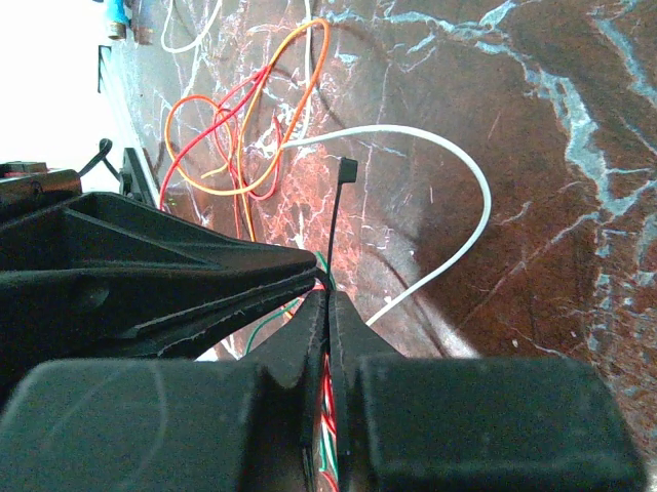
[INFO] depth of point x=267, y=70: 22.3 centimeters.
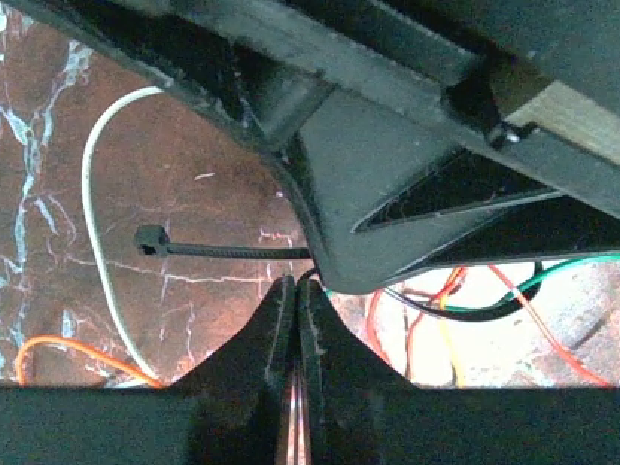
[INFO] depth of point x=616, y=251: 9.4 centimeters.
